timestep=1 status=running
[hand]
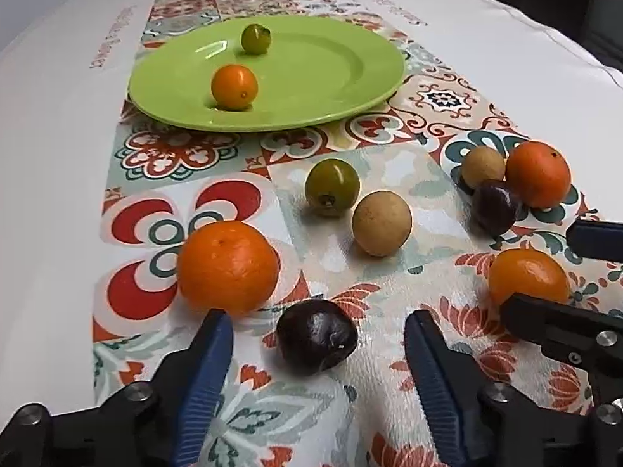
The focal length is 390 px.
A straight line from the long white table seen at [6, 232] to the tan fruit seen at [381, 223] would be 22.0 centimeters long.
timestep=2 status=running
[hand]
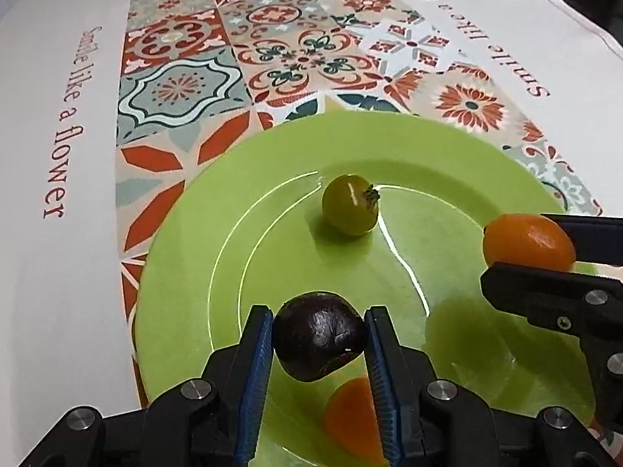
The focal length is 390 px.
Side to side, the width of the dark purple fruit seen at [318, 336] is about 2.8 centimeters.
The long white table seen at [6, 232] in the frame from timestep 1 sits 18.4 centimeters from the camera.
